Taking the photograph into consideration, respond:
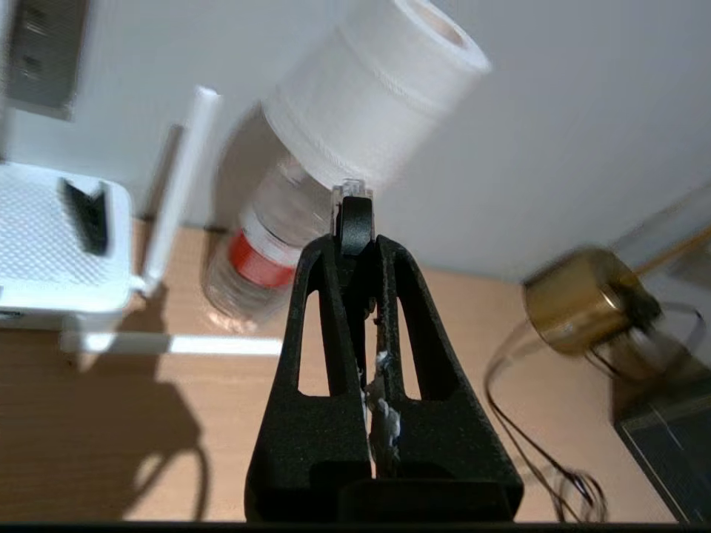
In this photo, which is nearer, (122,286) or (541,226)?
(122,286)

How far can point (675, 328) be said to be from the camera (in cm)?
74.7

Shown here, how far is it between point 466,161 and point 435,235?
11.0cm

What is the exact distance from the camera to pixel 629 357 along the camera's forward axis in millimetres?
723

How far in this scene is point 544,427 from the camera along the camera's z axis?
550mm

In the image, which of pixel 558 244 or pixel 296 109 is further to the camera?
pixel 558 244

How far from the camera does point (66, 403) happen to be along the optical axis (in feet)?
1.032

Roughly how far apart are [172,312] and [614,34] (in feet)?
1.284

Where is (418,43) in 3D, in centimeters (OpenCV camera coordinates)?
(2.8, -10.3, 22.9)

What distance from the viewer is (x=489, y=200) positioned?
50.4cm

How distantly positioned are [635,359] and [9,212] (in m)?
0.776

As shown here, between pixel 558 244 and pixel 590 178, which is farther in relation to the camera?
pixel 558 244

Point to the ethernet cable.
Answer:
[352, 215]

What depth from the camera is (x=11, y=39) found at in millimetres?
252

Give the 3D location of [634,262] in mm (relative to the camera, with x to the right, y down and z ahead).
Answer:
(393, -5, 722)

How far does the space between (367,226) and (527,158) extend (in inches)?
15.00

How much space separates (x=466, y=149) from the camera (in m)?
0.427

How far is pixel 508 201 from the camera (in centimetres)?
51.6
